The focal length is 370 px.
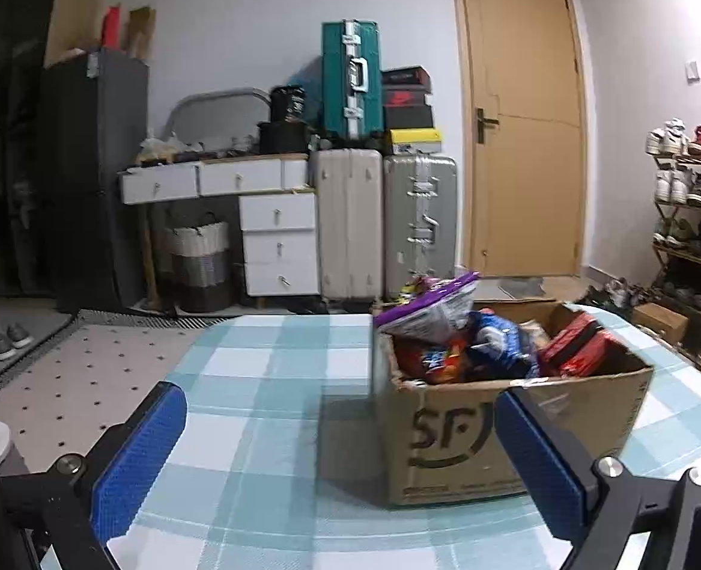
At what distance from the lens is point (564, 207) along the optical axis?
2183mm

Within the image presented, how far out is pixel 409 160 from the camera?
5.179ft

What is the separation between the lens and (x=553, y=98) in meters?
1.96

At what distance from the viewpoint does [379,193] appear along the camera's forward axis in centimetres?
161.3

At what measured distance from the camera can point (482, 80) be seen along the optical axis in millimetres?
1922

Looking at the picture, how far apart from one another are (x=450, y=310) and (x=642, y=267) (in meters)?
2.21

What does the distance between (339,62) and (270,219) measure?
2.632 feet

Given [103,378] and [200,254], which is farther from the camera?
[200,254]

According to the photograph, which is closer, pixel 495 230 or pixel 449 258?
pixel 449 258

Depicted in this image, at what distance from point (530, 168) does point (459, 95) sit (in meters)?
0.65

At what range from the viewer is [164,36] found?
1703 millimetres

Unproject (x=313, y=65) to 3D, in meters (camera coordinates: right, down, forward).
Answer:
(-0.202, -1.255, 1.847)

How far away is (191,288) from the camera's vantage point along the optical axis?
1.72 metres

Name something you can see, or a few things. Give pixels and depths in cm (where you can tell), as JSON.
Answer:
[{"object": "cardboard box", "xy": [494, 425]}, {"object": "purple-edged bag", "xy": [433, 304], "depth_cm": 27.1}]

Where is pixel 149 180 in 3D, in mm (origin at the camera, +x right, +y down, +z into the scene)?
(-938, -489, 1501)

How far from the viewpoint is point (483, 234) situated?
2209mm

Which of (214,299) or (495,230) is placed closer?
(214,299)

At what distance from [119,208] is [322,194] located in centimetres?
106.7
